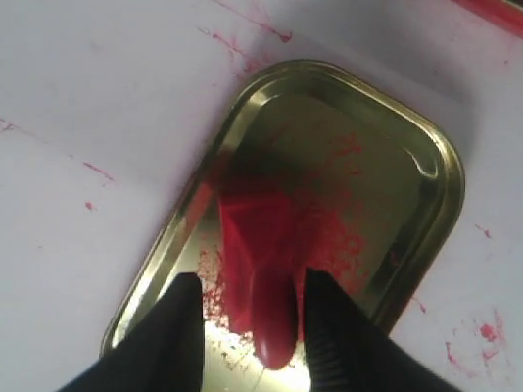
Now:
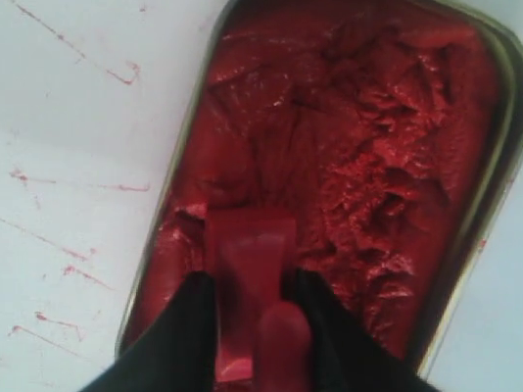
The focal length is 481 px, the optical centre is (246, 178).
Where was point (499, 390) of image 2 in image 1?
out of view
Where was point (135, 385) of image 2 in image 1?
on the gripper
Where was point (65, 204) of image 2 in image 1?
out of view
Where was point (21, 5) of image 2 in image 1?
out of view
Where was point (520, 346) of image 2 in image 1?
out of view
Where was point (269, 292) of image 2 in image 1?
on the gripper
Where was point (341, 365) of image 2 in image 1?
on the gripper
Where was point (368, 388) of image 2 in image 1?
on the gripper
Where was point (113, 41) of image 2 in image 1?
out of view
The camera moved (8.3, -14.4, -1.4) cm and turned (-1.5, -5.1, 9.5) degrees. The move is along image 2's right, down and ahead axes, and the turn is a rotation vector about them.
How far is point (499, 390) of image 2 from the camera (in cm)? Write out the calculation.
Match in image 1: out of view, so can't triangulate
Depth ~ 16.7 cm
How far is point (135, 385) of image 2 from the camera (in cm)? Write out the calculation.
Match in image 1: it moves with the camera, so can't triangulate
Depth ~ 6.8 cm
